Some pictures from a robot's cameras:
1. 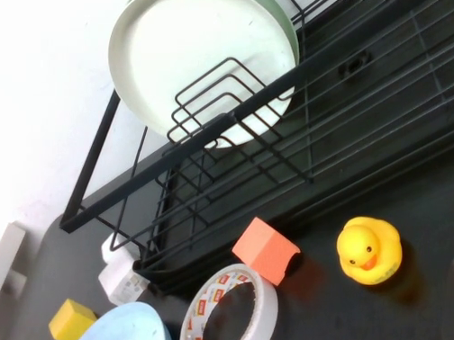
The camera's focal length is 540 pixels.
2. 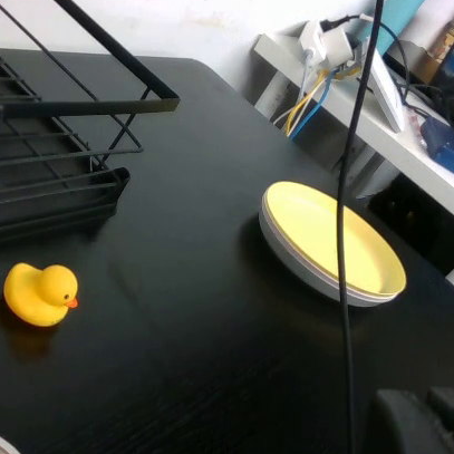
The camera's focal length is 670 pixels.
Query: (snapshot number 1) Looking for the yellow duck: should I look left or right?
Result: right
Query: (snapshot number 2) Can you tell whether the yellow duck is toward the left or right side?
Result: left
